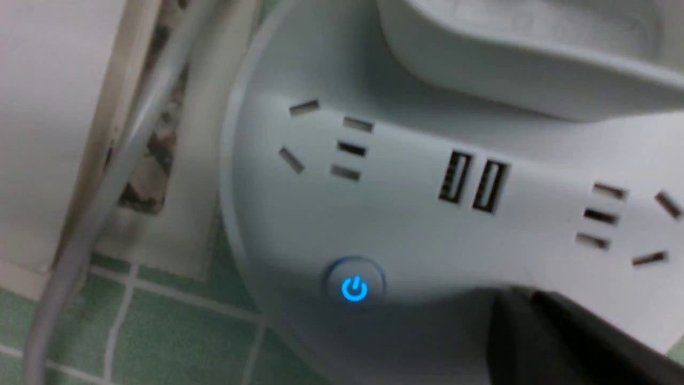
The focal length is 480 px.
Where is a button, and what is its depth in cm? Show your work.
Position in the image: (355, 279)
Endpoints: (325, 281), (384, 281)
Span in the image = 384 − 325 = 59 px
True span ≈ 1.5 cm
Depth = focal length × true span ÷ span in the image = 480 × 1.5 ÷ 59 = 12.2 cm
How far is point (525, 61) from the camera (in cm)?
7.2
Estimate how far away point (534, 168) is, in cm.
11.9
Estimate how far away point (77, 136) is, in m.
0.122
